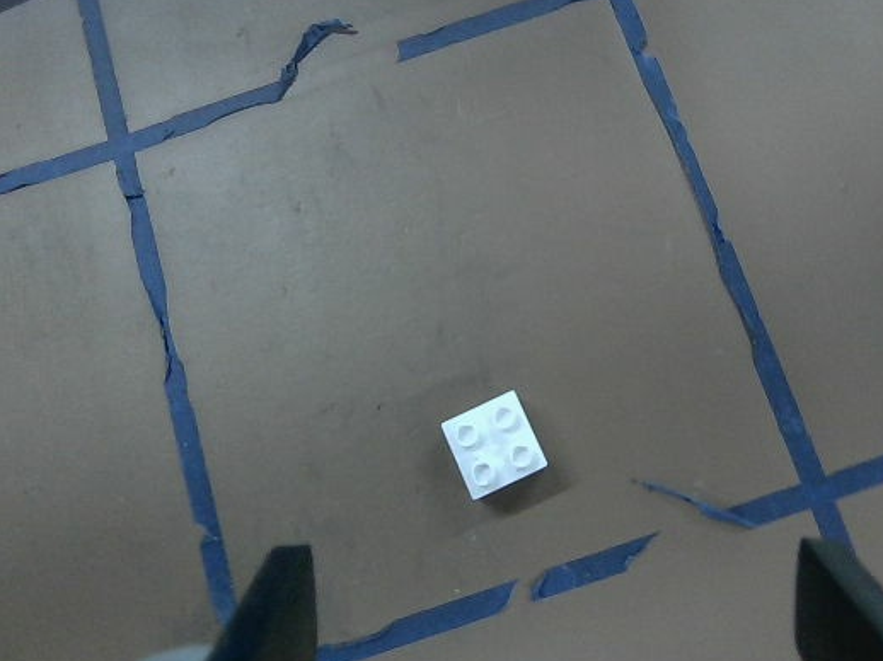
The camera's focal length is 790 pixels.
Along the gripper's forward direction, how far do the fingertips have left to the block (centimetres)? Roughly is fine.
~14 cm
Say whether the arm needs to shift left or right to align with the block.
Left
